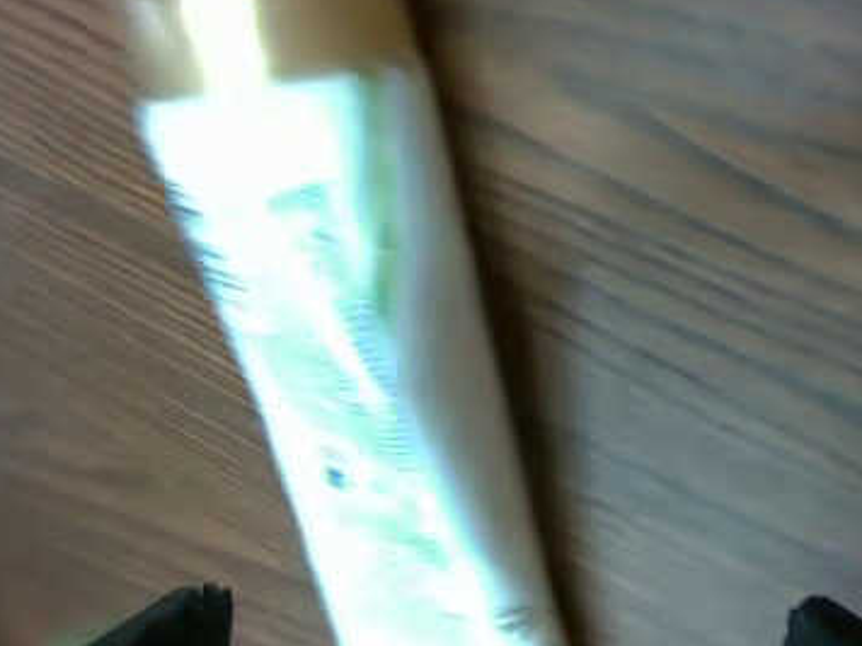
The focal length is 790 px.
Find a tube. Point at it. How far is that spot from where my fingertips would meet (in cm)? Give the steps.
Where the fingertips would meet: pixel (504, 633), depth ≈ 9.5 cm
Tube: pixel (289, 114), depth ≈ 12.8 cm
Ahead = object depth - fingertip depth = 12.8 - 9.5 = 3.3 cm
Right of the fingertips ≈ -3.5 cm
Down from the fingertips ≈ -7.2 cm
Distance = √(ahead² + right² + down²) = √(3.3² + (-3.5)² + (-7.2)²) = 8.7 cm
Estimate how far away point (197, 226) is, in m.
0.143
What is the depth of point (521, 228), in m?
0.161
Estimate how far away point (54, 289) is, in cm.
23.1
